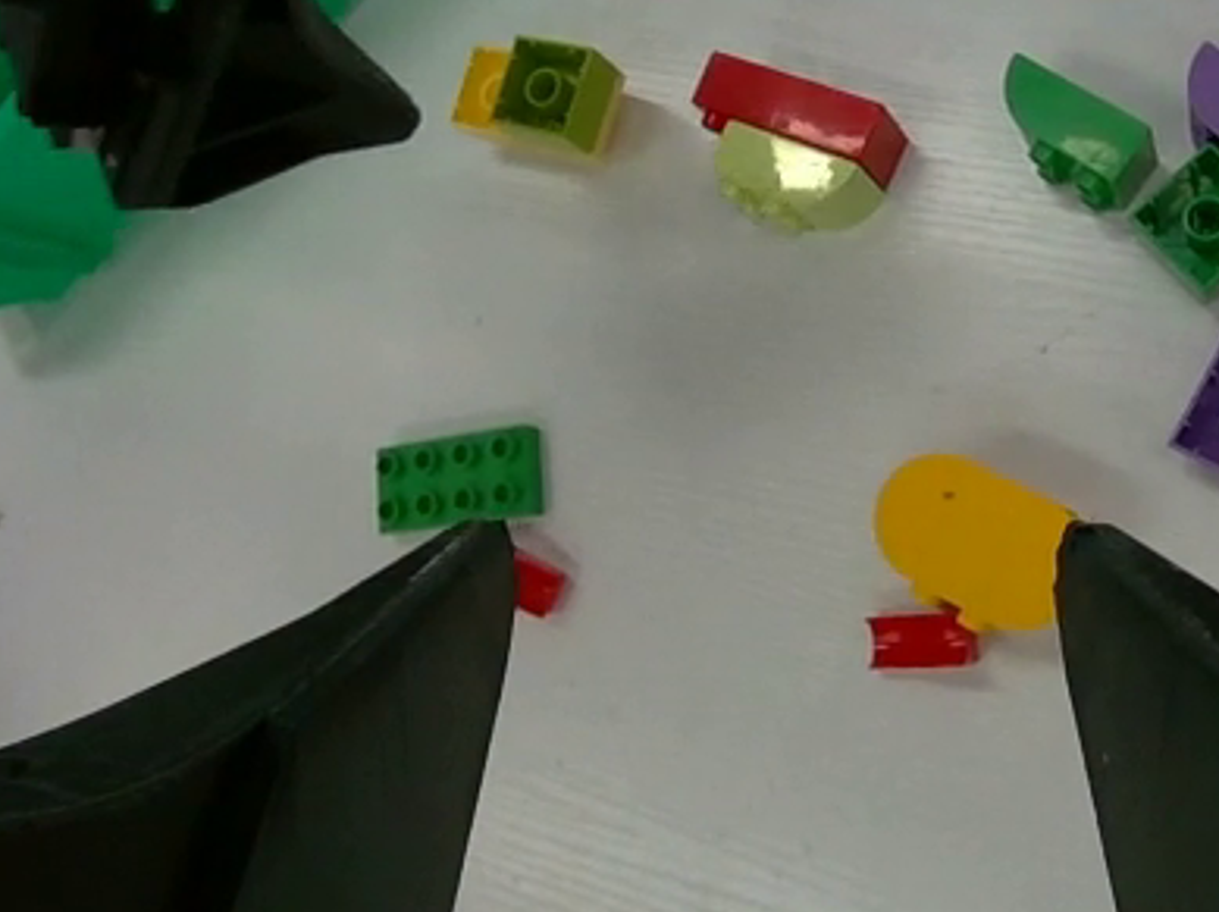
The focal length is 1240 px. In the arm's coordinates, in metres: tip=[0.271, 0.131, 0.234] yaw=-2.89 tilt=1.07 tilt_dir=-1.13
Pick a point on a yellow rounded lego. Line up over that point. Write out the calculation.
Yellow rounded lego: at (966, 534)
Where the gripper would land: (1057, 577)
Offset right in the image ≈ -0.021 m
Offset up in the image ≈ 0.012 m
Image right, in the arm's axes = (cos(yaw), sin(yaw)) = (cos(-2.89), sin(-2.89)) = (-0.969, -0.249)
Image up, in the arm's axes = (-sin(yaw), cos(yaw)) = (0.249, -0.969)
Move = offset right × image right + offset up × image up = -0.021 × (-0.969, -0.249) + 0.012 × (0.249, -0.969) = (0.023, -0.006) m
New position = tip + move = (0.271, 0.131) + (0.023, -0.006) = (0.294, 0.125) m
Length of the move = √(0.023² + (-0.006)²) = 0.024 m
Lined up before the move (within 0.02 m)? 0.024 ≥ 0.02, so no
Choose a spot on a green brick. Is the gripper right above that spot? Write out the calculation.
Green brick: at (481, 474)
Where the gripper would land: (1057, 577)
Offset right in the image ≈ -0.197 m
Offset up in the image ≈ 0.038 m
Image right, in the arm's axes = (cos(yaw), sin(yaw)) = (cos(-2.89), sin(-2.89)) = (-0.969, -0.249)
Image up, in the arm's axes = (-sin(yaw), cos(yaw)) = (0.249, -0.969)
Move = offset right × image right + offset up × image up = -0.197 × (-0.969, -0.249) + 0.038 × (0.249, -0.969) = (0.200, 0.012) m
New position = tip + move = (0.271, 0.131) + (0.200, 0.012) = (0.471, 0.143) m
Length of the move = √(0.200² + 0.012²) = 0.200 m
Lined up (within 0.02 m)? 0.200 ≥ 0.02, so no
